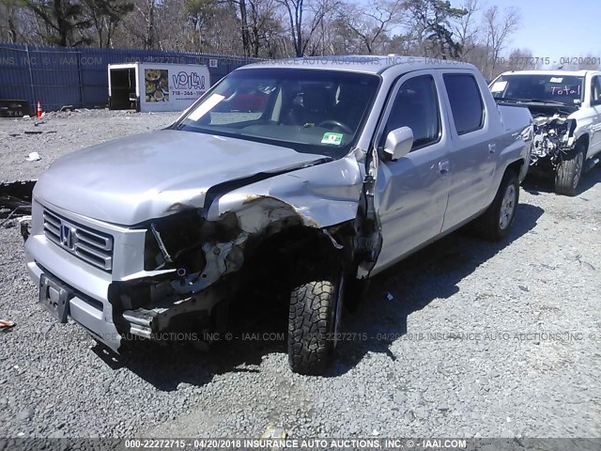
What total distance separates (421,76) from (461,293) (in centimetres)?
191

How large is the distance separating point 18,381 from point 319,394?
1.83m

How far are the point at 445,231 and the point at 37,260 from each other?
329 cm

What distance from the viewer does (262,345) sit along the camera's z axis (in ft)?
11.9

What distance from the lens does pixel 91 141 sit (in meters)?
12.4

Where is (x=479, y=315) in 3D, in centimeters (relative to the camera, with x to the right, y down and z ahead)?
(145, 73, 418)

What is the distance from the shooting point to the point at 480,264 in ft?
17.4

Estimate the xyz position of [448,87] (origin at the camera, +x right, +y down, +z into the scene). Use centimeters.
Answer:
(132, -123, 460)

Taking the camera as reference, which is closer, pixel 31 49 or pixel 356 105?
pixel 356 105

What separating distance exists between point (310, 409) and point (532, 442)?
4.02ft

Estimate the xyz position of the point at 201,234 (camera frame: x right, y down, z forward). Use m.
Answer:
(-0.55, 0.05, 2.83)

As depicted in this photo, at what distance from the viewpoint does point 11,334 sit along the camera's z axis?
3.56 m

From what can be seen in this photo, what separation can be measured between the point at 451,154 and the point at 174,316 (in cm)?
272

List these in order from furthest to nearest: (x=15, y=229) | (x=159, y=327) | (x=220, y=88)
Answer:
(x=15, y=229)
(x=220, y=88)
(x=159, y=327)

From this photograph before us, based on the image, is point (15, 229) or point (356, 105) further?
point (15, 229)

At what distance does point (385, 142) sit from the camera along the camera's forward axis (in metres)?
3.59

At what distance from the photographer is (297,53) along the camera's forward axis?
42719 millimetres

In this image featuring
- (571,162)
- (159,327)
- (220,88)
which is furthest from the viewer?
(571,162)

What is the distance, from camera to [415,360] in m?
3.51

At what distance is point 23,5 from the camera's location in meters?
33.5

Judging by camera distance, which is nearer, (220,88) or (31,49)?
(220,88)

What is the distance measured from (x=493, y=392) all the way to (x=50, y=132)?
14.0 m

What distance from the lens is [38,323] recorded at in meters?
3.70
